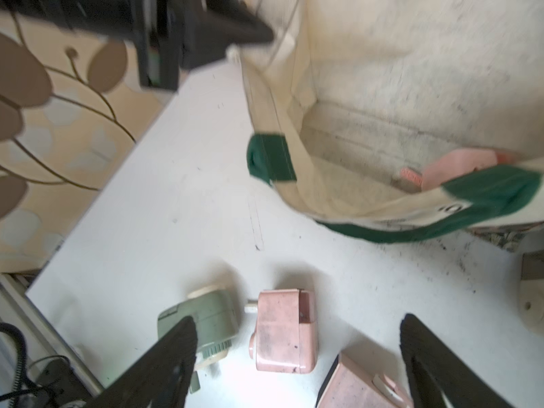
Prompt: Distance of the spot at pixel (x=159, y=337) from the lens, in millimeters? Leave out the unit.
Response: 285

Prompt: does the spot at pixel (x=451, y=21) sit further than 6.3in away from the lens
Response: yep

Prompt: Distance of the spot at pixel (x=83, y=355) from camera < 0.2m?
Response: nope

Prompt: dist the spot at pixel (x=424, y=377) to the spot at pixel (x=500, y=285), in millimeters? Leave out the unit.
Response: 283

